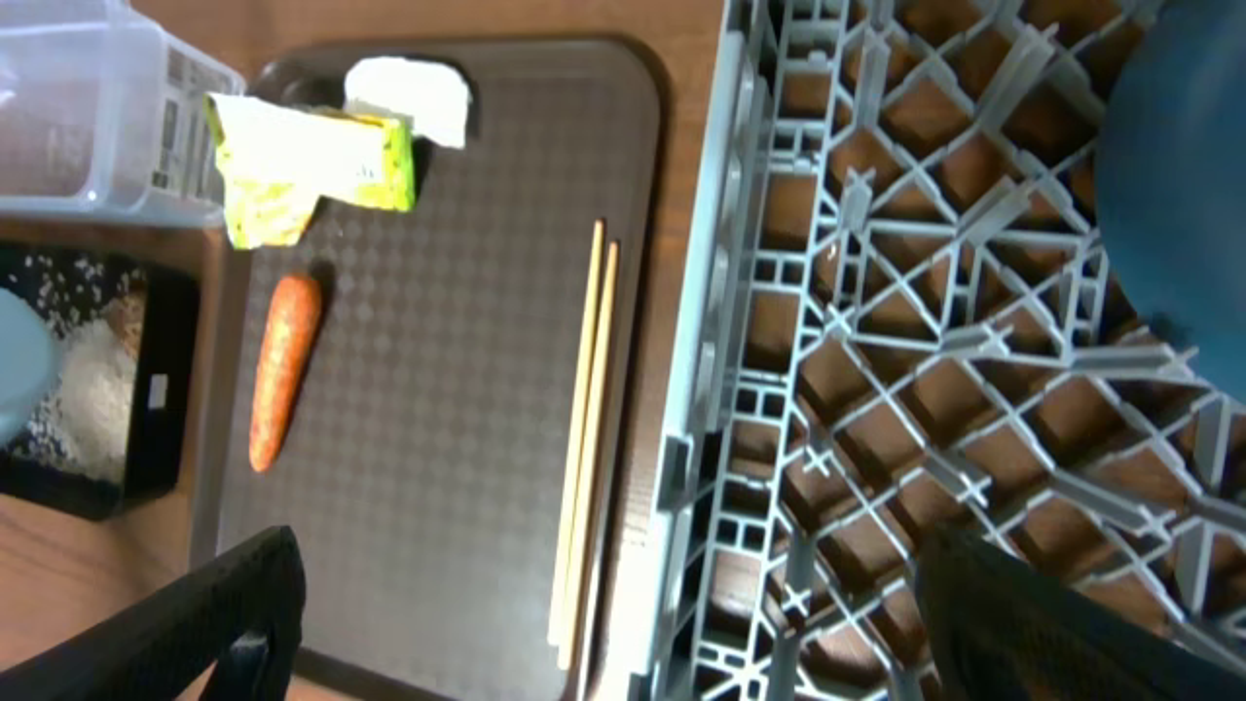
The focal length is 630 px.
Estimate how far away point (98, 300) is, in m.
0.483
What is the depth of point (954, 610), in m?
0.080
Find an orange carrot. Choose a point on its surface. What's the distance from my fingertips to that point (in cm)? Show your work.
Where the fingertips would meet: pixel (615, 579), depth ≈ 9.5 cm
Orange carrot: pixel (296, 298), depth ≈ 39.5 cm
Ahead = object depth - fingertip depth = 39.5 - 9.5 = 30.0 cm
Right of the fingertips ≈ -20.1 cm
Down from the fingertips ≈ -6.5 cm
Straight-line distance = √(ahead² + right² + down²) = √(30.0² + (-20.1)² + (-6.5)²) = 36.7 cm
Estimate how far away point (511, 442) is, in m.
0.373
